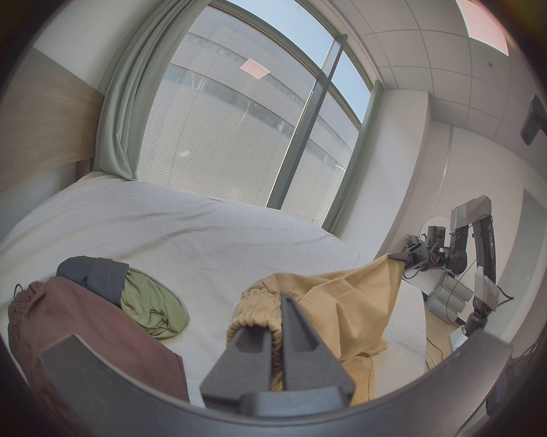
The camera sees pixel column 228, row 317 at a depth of 259 mm.
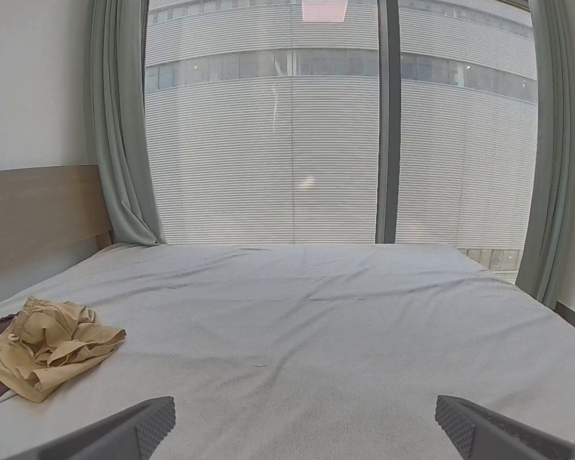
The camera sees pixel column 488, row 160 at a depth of 1336 mm.
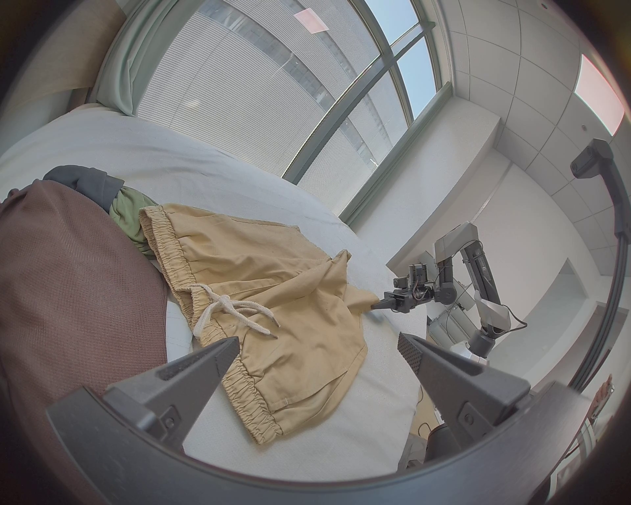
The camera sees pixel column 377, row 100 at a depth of 1302 mm.
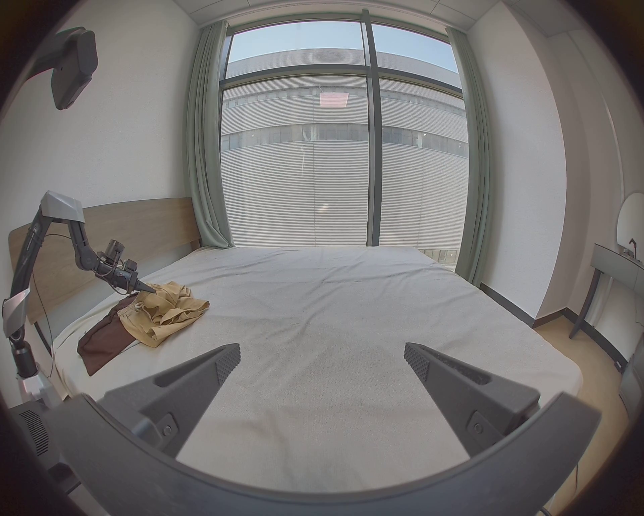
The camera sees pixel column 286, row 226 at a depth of 1569 mm.
